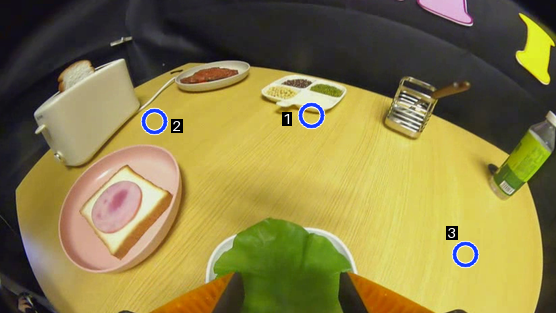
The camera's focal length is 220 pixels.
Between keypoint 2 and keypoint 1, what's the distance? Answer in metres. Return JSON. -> {"estimate_m": 0.316}
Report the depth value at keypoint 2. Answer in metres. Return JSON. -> {"estimate_m": 0.406}
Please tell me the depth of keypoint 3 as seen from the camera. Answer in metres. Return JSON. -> {"estimate_m": 0.171}
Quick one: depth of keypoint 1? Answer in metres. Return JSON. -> {"estimate_m": 0.400}
